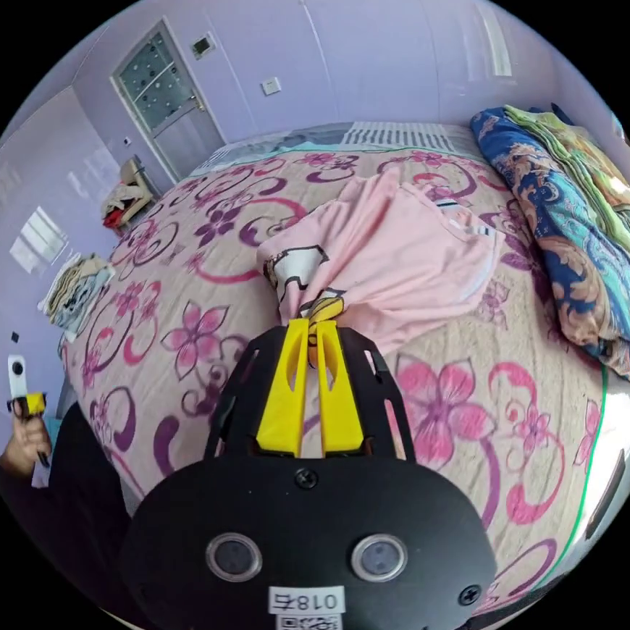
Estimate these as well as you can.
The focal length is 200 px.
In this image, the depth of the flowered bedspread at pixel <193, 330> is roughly 31.4 centimetres.
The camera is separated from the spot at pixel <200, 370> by 27.3 centimetres.
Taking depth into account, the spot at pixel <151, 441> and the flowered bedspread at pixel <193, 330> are 20.2 centimetres apart.
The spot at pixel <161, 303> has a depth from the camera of 37.1 centimetres.
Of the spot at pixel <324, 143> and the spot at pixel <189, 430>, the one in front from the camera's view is the spot at pixel <189, 430>.
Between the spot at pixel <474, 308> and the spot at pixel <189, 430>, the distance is 43.2 centimetres.
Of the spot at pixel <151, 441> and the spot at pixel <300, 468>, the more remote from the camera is the spot at pixel <151, 441>.
